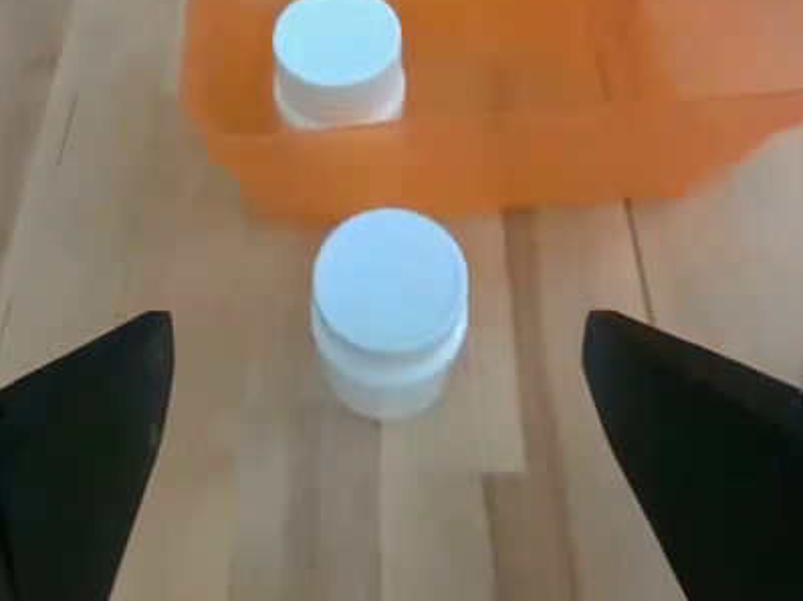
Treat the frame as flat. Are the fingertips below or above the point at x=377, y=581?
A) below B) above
B
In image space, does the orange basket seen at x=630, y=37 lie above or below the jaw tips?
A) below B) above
B
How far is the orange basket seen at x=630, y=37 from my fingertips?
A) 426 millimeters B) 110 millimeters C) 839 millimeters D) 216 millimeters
D
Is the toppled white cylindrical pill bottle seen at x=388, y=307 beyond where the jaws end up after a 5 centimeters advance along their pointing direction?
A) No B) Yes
A
